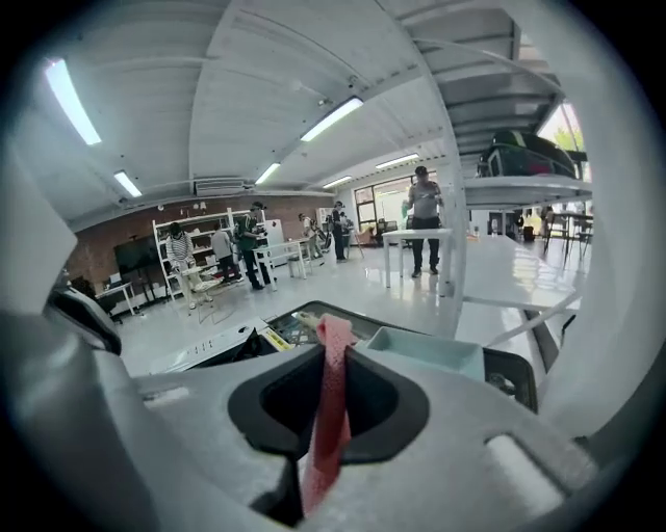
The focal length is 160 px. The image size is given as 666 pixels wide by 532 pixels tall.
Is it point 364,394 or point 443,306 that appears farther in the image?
point 443,306

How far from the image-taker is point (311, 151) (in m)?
3.187

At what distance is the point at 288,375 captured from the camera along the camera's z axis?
65mm

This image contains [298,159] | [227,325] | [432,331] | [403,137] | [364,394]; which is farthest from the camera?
[298,159]

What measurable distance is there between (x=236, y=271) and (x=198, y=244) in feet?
4.393

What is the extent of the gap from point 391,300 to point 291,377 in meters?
1.930

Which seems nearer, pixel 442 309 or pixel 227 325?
pixel 442 309

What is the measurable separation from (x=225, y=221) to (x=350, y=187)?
4.377 metres

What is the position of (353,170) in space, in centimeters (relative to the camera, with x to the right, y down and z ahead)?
(56.8, -304.8, 444.7)

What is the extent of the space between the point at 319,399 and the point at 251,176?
5.132 meters

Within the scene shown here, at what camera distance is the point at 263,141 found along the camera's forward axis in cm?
243.4

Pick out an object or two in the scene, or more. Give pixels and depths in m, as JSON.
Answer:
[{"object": "pale teal tray", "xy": [427, 350], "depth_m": 0.251}]

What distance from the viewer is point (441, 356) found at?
0.751 ft

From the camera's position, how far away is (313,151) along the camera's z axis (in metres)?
3.200

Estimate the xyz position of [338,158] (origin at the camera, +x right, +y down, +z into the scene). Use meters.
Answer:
(0.094, -2.960, 3.730)

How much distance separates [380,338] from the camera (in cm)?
29.7

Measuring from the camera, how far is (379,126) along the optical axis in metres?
2.425

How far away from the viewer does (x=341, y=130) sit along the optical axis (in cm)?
252.7
